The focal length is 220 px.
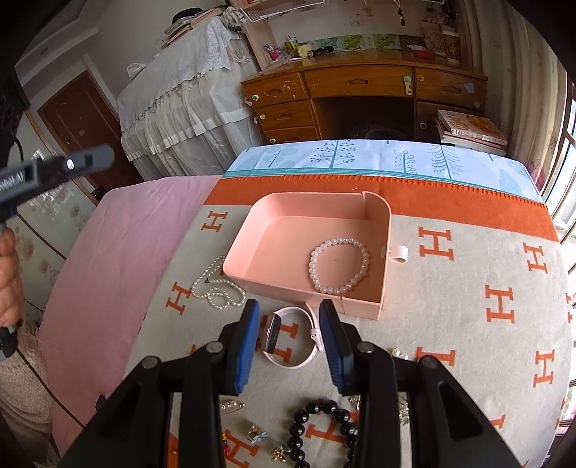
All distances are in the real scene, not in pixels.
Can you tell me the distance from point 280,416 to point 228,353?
0.547 ft

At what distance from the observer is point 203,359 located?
0.069 m

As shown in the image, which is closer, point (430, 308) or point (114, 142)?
point (430, 308)

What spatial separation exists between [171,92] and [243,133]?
61.4 cm

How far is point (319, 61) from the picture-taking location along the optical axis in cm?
76.5

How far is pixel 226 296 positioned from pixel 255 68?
1.388 meters

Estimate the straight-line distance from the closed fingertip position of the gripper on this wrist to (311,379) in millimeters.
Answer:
115

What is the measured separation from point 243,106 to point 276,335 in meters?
1.277

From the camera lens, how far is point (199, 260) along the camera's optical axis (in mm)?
333

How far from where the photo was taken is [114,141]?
6.739 ft

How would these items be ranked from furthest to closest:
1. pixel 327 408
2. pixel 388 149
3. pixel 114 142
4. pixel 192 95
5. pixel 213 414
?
pixel 114 142, pixel 192 95, pixel 388 149, pixel 327 408, pixel 213 414

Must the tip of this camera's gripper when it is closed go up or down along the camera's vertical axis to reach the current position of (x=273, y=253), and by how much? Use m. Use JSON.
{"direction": "up", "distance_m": 0.029}

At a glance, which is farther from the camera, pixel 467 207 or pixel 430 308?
pixel 467 207

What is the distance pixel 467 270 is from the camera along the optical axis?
0.631 feet

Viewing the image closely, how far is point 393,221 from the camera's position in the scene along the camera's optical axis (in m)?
0.261

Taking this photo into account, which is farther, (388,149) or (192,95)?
(192,95)

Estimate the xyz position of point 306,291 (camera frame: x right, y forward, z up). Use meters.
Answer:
(0.016, 0.197, -0.040)

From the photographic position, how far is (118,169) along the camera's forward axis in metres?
2.223

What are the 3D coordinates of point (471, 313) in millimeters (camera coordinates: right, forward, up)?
(195, 167, -70)

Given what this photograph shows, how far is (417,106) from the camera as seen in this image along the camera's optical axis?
684 millimetres

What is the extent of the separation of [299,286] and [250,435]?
0.589 ft

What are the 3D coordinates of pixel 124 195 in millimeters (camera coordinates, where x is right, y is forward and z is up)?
(-1005, 1044, 323)

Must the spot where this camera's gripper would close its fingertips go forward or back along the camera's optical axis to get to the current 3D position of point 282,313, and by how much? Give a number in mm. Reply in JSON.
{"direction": "forward", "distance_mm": 104}

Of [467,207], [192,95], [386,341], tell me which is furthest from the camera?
[192,95]

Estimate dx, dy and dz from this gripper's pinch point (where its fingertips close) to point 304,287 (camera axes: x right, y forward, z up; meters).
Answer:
(0.016, 0.121, -0.009)

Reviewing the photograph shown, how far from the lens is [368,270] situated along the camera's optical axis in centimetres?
23.5

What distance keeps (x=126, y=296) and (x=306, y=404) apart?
64.8 cm
